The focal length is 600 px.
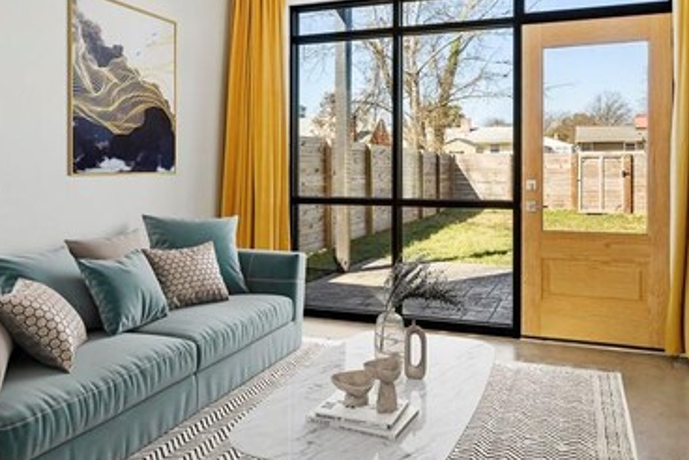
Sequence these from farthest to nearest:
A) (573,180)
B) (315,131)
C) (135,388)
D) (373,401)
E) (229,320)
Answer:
(315,131), (573,180), (229,320), (135,388), (373,401)

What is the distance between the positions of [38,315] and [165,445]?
75 cm

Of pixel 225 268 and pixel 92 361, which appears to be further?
pixel 225 268

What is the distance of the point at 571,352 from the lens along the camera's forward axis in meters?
3.73

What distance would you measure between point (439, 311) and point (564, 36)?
206 centimetres

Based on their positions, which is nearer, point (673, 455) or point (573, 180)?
point (673, 455)

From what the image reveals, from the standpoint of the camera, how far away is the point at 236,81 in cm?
442

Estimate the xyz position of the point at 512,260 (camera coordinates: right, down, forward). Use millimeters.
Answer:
(1153, 203, 4108)

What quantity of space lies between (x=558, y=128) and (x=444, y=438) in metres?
2.63

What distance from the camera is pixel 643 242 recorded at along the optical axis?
3.69 meters

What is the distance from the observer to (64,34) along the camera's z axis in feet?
10.3

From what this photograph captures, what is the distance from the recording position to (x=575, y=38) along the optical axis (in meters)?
3.70

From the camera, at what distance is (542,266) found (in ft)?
12.9

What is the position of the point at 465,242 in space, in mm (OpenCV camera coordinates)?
(865, 77, 4271)

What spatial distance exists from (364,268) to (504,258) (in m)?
1.10

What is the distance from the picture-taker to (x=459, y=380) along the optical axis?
2.20 meters

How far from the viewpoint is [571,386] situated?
123 inches

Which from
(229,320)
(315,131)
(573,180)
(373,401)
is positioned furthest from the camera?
(315,131)

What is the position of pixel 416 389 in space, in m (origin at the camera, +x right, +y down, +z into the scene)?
(0.25, 0.55, 2.14)

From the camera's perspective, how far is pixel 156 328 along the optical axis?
9.17ft

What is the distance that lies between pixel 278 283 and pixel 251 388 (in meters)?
0.66

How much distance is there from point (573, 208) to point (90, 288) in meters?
2.85

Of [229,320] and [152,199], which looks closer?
[229,320]
